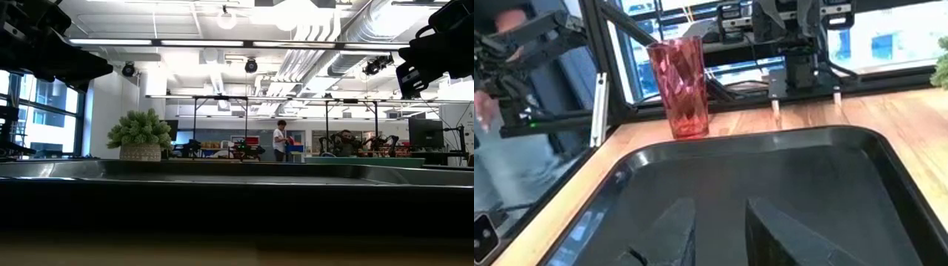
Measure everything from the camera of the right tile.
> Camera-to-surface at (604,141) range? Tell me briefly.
About 73.8 cm.
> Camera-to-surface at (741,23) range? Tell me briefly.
About 58.6 cm.
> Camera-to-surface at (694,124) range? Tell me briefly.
About 66.9 cm.
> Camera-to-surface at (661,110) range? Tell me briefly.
About 79.7 cm.
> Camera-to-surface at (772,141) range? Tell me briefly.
About 57.9 cm.
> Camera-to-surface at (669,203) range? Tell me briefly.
About 48.1 cm.
